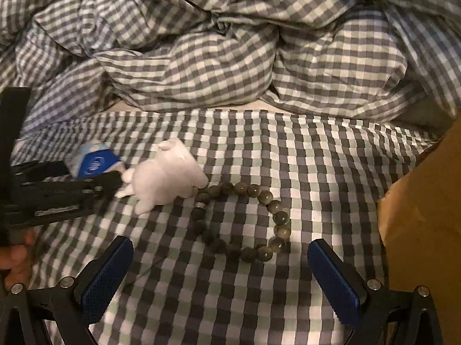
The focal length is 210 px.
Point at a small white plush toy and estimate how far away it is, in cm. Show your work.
Position in the image: (169, 176)
Edge pixels: (137, 198), (193, 156)
Apparent span = sqrt((193 - 137)**2 + (198 - 156)**2) = 70 px
Real span ~ 5.9 cm
Distance from the camera = focal length * real span / apparent span = 210 * 5.9 / 70 = 17.7 cm
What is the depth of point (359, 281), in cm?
6.5
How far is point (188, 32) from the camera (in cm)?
23.2
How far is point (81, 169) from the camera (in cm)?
19.8
